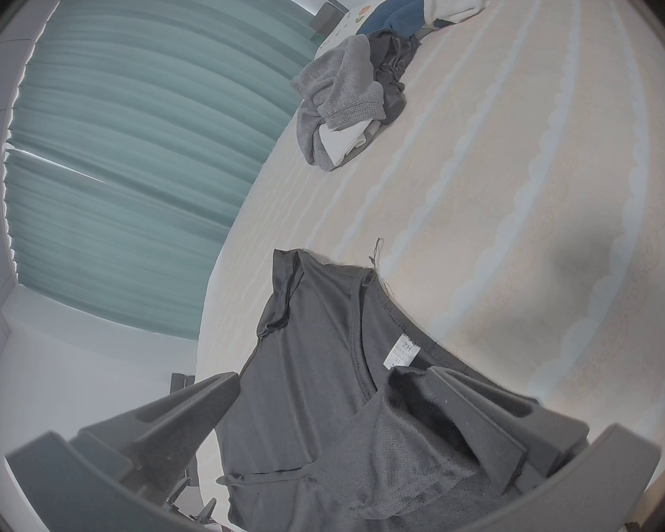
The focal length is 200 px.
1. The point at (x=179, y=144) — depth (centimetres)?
Maybe 100.9 centimetres.
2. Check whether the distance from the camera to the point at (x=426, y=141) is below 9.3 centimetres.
no
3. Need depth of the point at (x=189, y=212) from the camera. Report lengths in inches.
Looks like 51.4 inches.
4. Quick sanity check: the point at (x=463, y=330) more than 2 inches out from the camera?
yes
